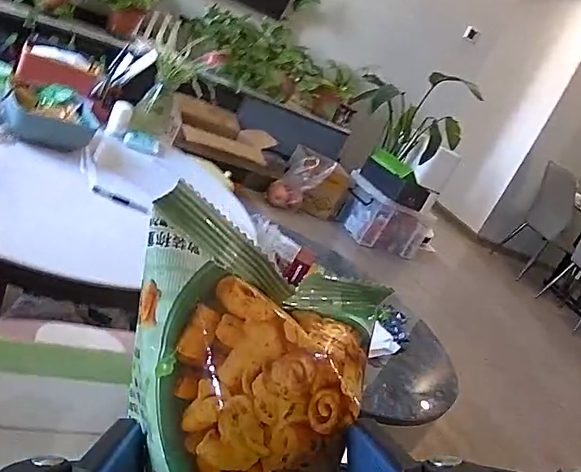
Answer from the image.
range to the green snack bag located at column 256, row 392 (m):
0.12
front-most of pixel column 352, row 394, pixel column 461, row 179:
pixel column 352, row 394
pixel column 331, row 67 distance to camera (m):
2.89
pixel column 262, row 200 depth (m):
2.56
estimated 3D distance, pixel column 352, row 394 to the green snack bag located at column 256, row 392 (m):
0.02
pixel column 262, row 200 distance from pixel column 186, row 236 (m):
2.44
